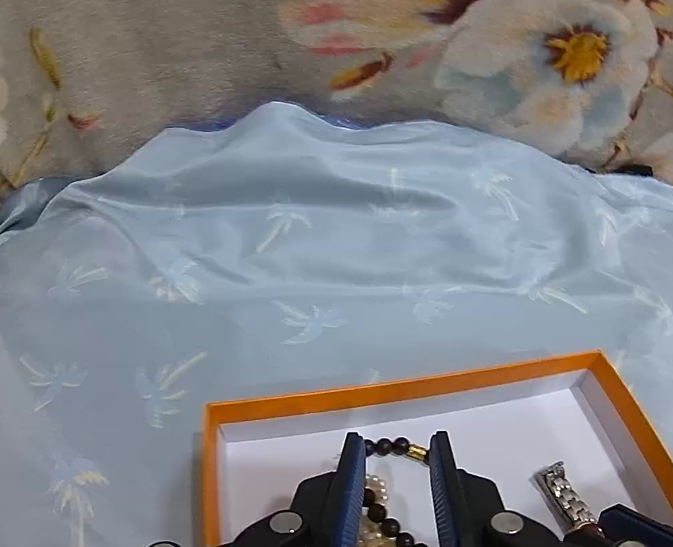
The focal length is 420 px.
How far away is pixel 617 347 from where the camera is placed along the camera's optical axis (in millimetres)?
226

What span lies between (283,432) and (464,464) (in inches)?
3.43

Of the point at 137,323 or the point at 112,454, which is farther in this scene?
the point at 137,323

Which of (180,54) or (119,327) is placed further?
(180,54)

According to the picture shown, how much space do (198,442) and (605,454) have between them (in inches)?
8.35

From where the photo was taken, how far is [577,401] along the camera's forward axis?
19.8 cm

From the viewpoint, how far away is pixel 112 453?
17.4cm

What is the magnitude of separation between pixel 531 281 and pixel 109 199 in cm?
35.0

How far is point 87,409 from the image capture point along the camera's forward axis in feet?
0.629

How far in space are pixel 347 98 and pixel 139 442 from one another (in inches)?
12.16

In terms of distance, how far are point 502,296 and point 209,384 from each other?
0.201m

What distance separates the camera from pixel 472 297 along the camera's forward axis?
0.896 ft

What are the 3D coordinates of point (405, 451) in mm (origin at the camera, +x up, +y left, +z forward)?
(-81, -30, 175)

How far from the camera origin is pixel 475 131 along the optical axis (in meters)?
0.344

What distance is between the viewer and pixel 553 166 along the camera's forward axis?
12.52 inches

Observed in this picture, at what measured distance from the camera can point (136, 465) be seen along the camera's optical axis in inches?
6.73

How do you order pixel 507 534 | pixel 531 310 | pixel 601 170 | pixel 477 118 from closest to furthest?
pixel 507 534, pixel 531 310, pixel 477 118, pixel 601 170

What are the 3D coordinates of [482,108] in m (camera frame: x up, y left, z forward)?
(0.160, -0.130, 0.352)

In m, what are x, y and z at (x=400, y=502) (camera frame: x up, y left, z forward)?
(-0.099, -0.026, 0.159)

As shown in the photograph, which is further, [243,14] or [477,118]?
[477,118]

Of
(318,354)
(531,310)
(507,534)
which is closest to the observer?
(507,534)

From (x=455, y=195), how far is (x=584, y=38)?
20.4 centimetres

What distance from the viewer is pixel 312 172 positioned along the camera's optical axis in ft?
0.966
